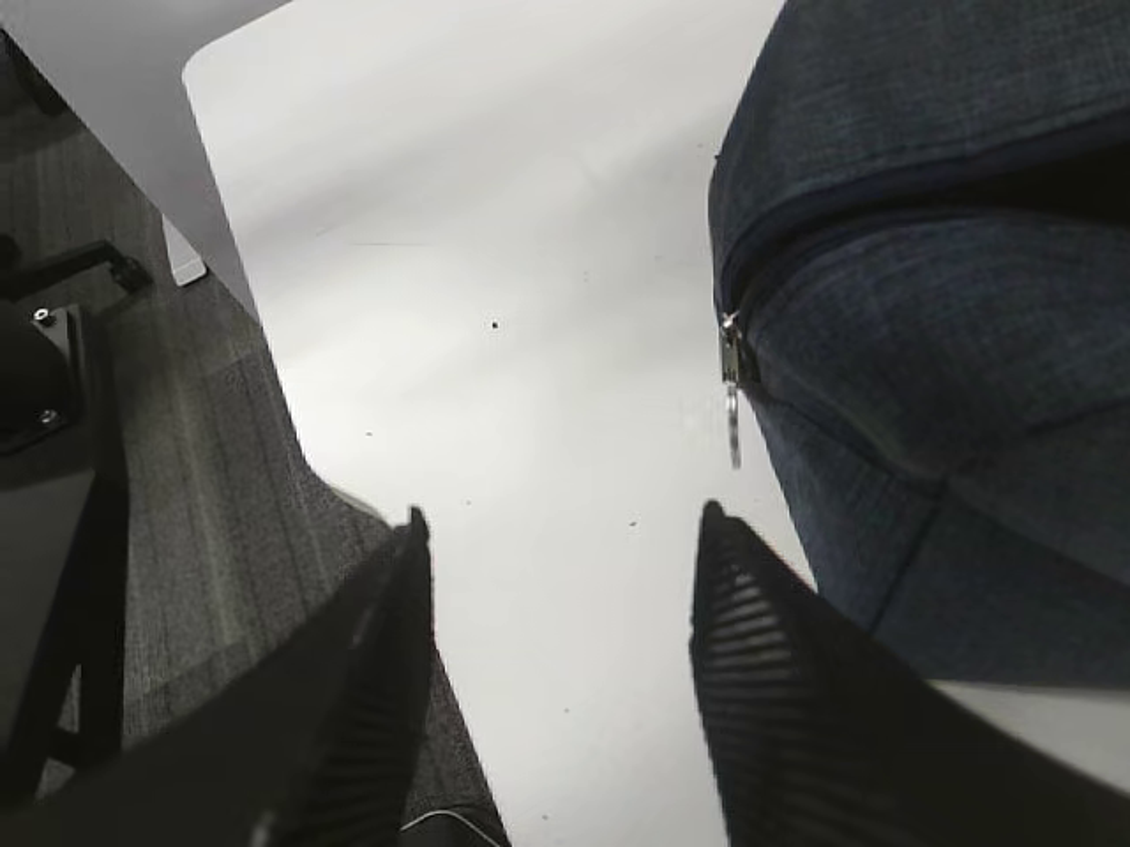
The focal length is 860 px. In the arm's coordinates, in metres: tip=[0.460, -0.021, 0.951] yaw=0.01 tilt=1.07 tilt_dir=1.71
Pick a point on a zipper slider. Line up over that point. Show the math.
Zipper slider: at (728, 350)
Spot straight below the gripper: (697, 820)
Gap right in the image: about 0.030 m
Gap up in the image: about 0.086 m
Image right, in the arm's axes = (cos(yaw), sin(yaw)) = (cos(0.01), sin(0.01)) = (1.000, 0.010)
Image up, in the arm's axes = (-sin(yaw), cos(yaw)) = (-0.010, 1.000)
Move = gap right * image right + gap up * image up = 0.030 * (1.000, 0.010) + 0.086 * (-0.010, 1.000) = (0.029, 0.086) m
New position = tip + move = (0.460, -0.021) + (0.029, 0.086) = (0.489, 0.065) m
Distance to move = sqrt(0.029^2 + 0.086^2) = 0.091 m
Lined up already (within 0.02 m)? 0.091 >= 0.02, so no
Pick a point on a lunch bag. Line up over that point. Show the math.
Lunch bag: at (954, 352)
Spot straight below the gripper: (697, 820)
Gap right in the image: about 0.066 m
Gap up in the image: about 0.043 m
Image right, in the arm's axes = (cos(yaw), sin(yaw)) = (cos(0.01), sin(0.01)) = (1.000, 0.010)
Image up, in the arm's axes = (-sin(yaw), cos(yaw)) = (-0.010, 1.000)
Move = gap right * image right + gap up * image up = 0.066 * (1.000, 0.010) + 0.043 * (-0.010, 1.000) = (0.066, 0.044) m
New position = tip + move = (0.460, -0.021) + (0.066, 0.044) = (0.526, 0.023) m
Distance to move = sqrt(0.066^2 + 0.044^2) = 0.079 m
Lined up already (within 0.02 m)? 0.079 >= 0.02, so no
